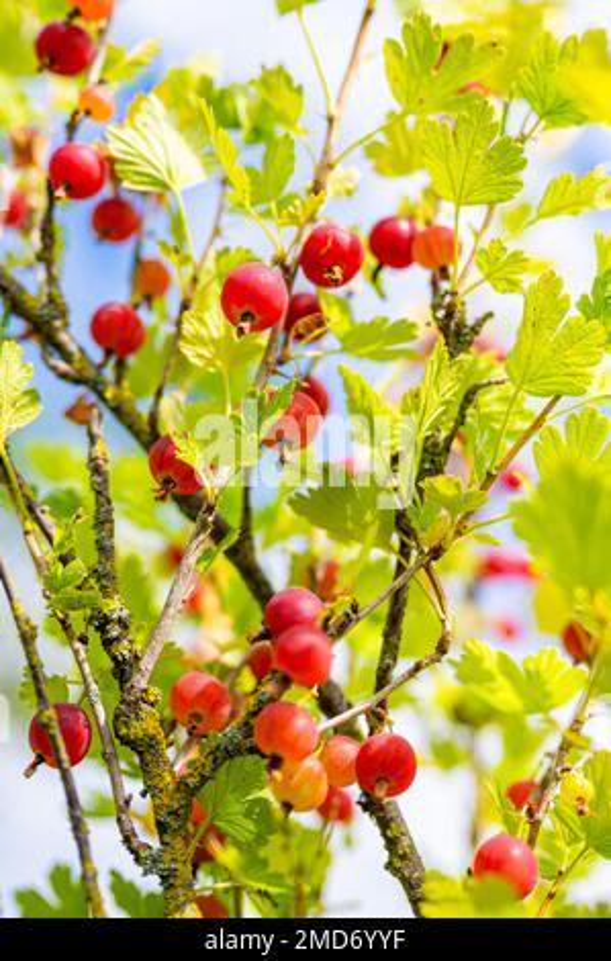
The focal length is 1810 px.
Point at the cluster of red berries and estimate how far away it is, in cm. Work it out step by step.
Location: (327, 763)
Opposite edges: (256, 743), (409, 784)
Size in pixels = √((409 − 256)² + (784 − 743)²) = 158 px
Real size ≈ 3.5 cm
Depth = focal length × real size / size in pixels = 1810 × 3.5 / 158 = 40.1 cm
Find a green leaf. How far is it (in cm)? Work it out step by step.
Location: (518, 681)
Opposite edges: (456, 669), (581, 688)
Size in pixels = √((581 − 456)² + (688 − 669)²) = 126 px
Real size ≈ 3.2 cm
Depth = focal length × real size / size in pixels = 1810 × 3.2 / 126 = 46.0 cm
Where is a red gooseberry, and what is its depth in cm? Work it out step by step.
Location: (201, 702)
Opposite edges: (182, 675), (219, 728)
Size in pixels = √((219 − 182)² + (728 − 675)²) = 65 px
Real size ≈ 1.5 cm
Depth = focal length × real size / size in pixels = 1810 × 1.5 / 65 = 41.8 cm
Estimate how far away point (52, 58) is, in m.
0.56
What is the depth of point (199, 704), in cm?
42.5
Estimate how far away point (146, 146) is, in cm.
49.6
